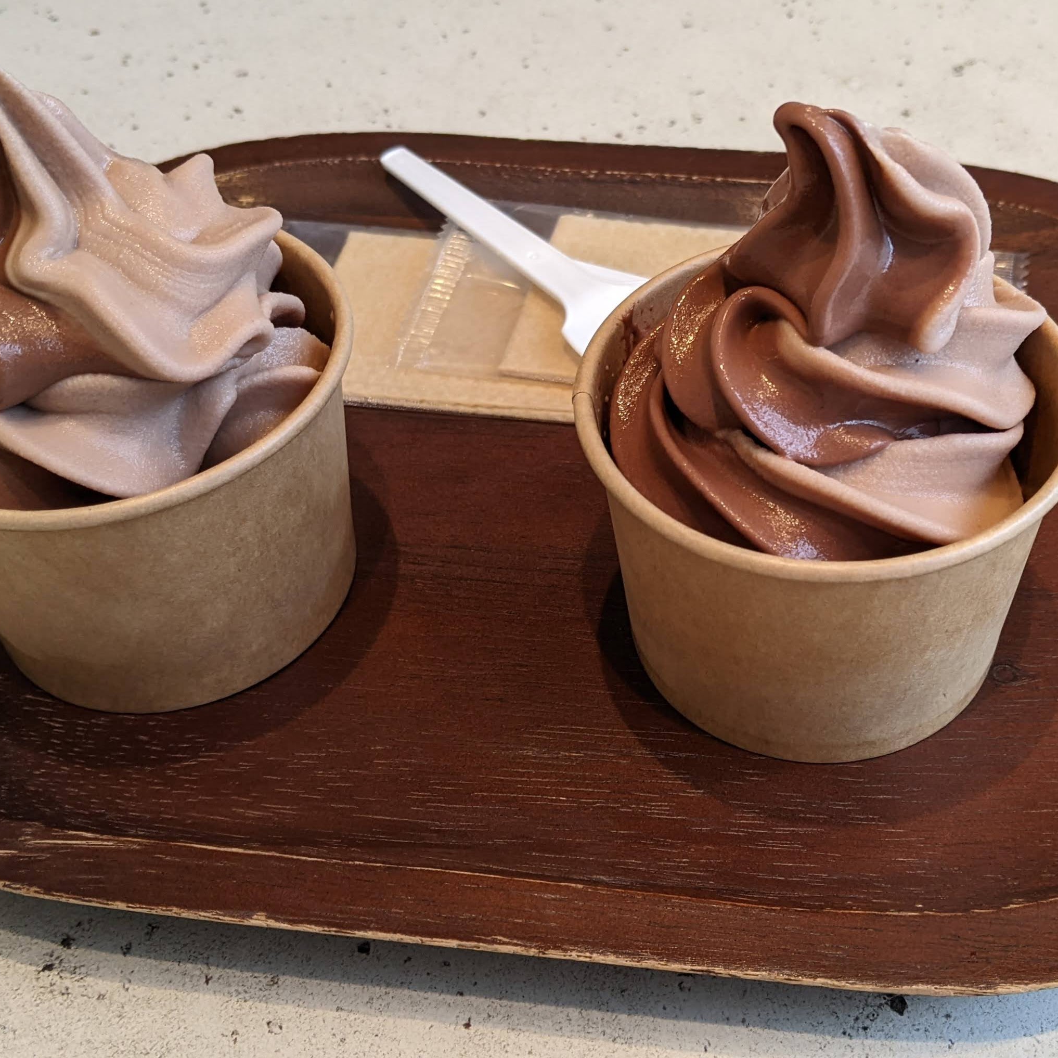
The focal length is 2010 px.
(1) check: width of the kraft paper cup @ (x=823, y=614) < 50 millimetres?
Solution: Nope
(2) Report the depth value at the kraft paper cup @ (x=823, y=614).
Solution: 34.6 centimetres
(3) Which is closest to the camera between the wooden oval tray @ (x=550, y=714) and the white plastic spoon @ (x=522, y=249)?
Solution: The wooden oval tray
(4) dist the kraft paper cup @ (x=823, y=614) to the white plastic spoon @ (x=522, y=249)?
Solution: 16.6 centimetres
